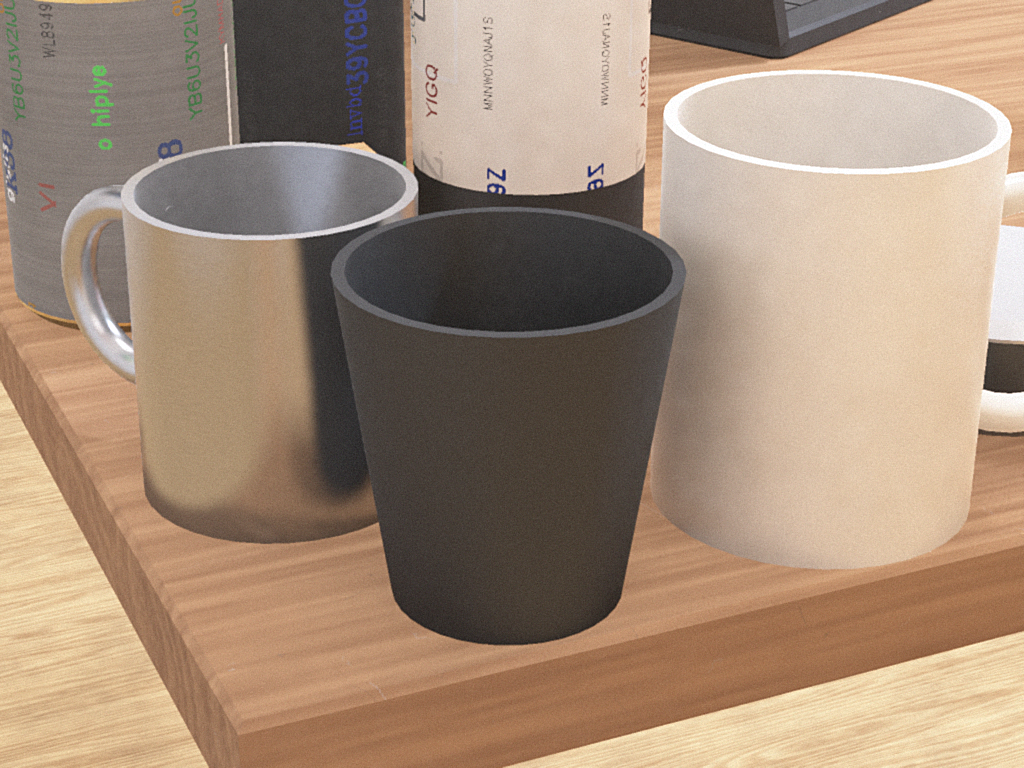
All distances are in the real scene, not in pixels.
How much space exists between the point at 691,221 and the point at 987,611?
0.130 metres

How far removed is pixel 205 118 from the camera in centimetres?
62.0

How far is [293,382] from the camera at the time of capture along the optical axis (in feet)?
1.633

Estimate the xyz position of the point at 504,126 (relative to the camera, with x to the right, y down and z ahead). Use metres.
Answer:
(-0.002, -0.079, 0.628)

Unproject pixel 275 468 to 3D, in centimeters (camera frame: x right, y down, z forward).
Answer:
(-5.9, 2.1, 50.7)

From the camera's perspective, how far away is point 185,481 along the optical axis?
51.6cm

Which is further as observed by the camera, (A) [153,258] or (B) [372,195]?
(B) [372,195]

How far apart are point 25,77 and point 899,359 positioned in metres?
0.278

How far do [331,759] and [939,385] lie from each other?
0.557 ft

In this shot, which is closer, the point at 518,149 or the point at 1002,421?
the point at 1002,421

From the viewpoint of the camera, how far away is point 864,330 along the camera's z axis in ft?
1.570

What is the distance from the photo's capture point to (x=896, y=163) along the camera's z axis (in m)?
0.539

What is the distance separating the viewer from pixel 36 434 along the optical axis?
62.2 centimetres

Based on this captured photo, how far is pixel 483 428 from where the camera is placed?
440 millimetres

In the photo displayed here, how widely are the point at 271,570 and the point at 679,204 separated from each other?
134mm

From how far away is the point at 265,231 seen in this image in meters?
0.556

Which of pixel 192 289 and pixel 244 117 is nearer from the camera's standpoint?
pixel 192 289
